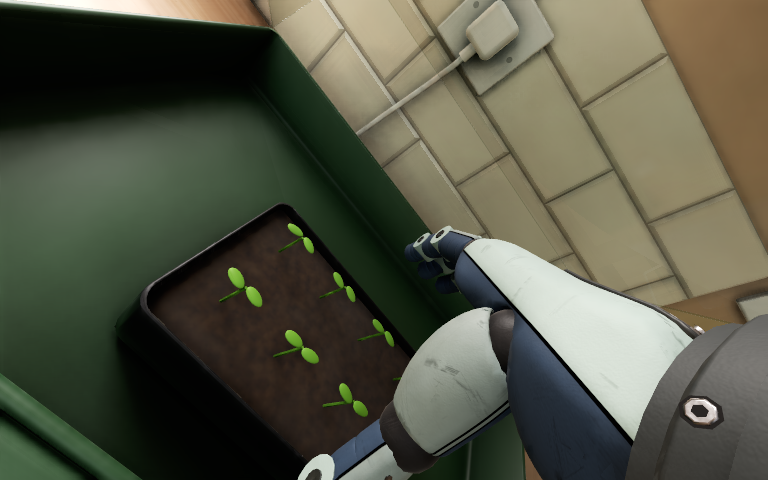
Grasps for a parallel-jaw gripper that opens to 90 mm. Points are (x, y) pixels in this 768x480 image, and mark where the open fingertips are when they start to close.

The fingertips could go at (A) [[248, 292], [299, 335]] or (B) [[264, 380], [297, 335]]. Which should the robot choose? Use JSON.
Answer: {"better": "B", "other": "slips"}

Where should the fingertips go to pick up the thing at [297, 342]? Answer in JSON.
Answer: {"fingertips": [[254, 334], [308, 374]]}

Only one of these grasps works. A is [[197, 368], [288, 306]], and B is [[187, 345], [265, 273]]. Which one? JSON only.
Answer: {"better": "B", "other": "slips"}

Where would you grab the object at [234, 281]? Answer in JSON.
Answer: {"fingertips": [[206, 320], [248, 284]]}

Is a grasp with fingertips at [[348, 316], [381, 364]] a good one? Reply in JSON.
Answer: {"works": true}

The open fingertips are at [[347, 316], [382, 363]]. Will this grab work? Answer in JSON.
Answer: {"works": true}

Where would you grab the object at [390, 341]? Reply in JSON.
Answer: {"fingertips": [[344, 315], [385, 364]]}

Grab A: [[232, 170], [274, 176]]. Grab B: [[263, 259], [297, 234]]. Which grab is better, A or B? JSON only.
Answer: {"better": "B", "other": "misses"}

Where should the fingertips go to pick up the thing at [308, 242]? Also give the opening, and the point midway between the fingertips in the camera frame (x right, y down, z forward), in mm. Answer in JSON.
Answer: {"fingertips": [[263, 251], [302, 247]], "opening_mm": 30, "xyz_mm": [-62, 6, 197]}

